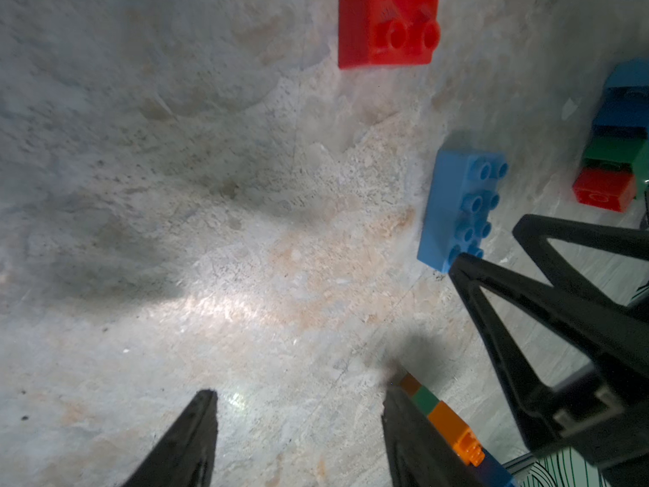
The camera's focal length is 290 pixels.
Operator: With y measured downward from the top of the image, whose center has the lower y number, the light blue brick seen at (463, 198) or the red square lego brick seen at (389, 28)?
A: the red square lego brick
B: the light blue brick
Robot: A
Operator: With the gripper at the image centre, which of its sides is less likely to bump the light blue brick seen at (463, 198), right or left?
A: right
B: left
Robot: B
